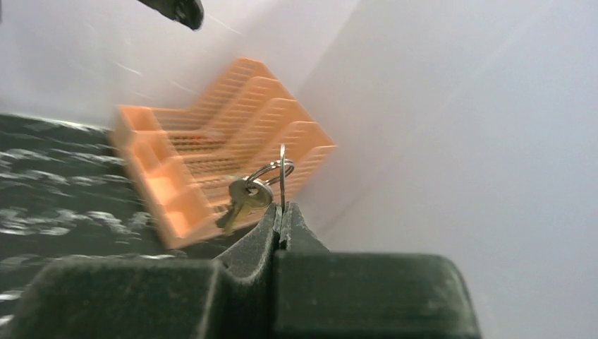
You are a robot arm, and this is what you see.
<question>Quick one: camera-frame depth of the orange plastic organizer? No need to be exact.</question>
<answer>About 26 inches</answer>
